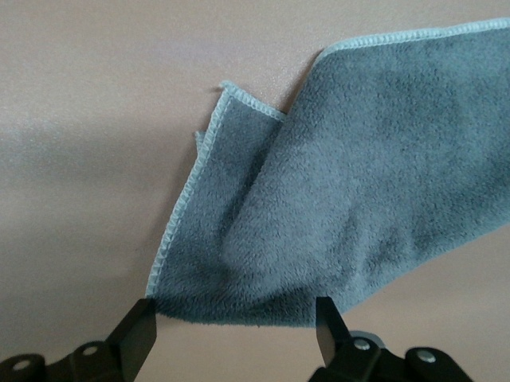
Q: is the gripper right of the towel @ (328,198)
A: No
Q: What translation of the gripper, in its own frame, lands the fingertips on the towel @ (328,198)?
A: 49 mm right; 56 mm up; 5 mm forward
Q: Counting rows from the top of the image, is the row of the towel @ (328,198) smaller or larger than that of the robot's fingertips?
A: Smaller
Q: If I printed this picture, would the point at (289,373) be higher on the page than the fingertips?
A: No
